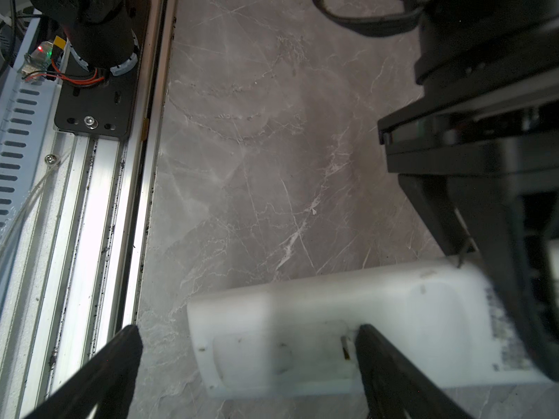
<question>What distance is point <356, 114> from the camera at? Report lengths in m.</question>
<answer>The camera is 0.372 metres from point <356, 114>.</answer>
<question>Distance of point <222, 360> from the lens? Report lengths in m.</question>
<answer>It's 0.105 metres away.</answer>
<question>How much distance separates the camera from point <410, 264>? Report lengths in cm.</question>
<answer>It's about 10.7 centimetres away.</answer>
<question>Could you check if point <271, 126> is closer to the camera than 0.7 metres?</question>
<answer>yep</answer>
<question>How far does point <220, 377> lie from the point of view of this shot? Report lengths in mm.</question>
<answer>The camera is 107 millimetres from point <220, 377>.</answer>
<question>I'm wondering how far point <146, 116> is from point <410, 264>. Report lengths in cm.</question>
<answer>Somewhere around 29.2 centimetres.</answer>
